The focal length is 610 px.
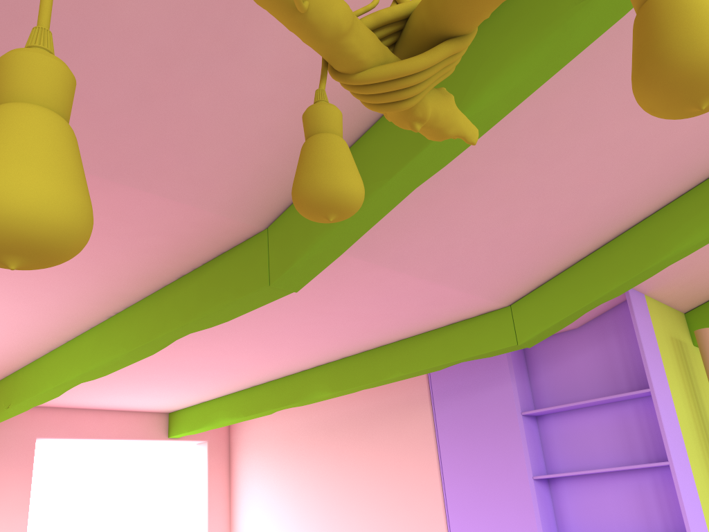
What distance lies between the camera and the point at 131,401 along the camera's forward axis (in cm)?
601

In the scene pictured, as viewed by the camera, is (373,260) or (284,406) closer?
(373,260)

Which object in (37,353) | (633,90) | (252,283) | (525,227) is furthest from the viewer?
(37,353)

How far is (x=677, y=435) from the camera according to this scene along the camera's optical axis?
4.14 m

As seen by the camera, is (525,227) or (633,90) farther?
(525,227)

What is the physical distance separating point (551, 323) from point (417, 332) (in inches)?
40.7

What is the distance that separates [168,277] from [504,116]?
6.12 ft

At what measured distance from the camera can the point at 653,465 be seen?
400 centimetres

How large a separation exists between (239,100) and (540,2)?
3.32ft

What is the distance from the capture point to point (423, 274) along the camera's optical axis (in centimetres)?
341

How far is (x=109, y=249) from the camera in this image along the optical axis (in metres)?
2.74

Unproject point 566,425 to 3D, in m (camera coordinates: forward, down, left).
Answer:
(4.70, 1.17, -1.62)

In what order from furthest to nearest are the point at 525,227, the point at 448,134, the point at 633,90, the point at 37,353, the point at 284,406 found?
the point at 284,406 → the point at 37,353 → the point at 525,227 → the point at 448,134 → the point at 633,90

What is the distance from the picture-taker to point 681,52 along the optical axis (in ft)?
1.80

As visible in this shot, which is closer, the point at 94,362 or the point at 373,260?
the point at 373,260

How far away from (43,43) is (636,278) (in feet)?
11.9

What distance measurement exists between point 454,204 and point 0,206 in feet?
8.63

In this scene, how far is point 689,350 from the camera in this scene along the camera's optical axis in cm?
498

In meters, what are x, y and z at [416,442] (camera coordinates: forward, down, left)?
(5.36, 1.48, -0.54)

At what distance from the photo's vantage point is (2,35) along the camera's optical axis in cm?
167

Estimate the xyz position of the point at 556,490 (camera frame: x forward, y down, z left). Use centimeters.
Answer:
(465, 165, -153)

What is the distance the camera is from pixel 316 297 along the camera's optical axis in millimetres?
3594

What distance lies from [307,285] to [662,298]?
9.76ft
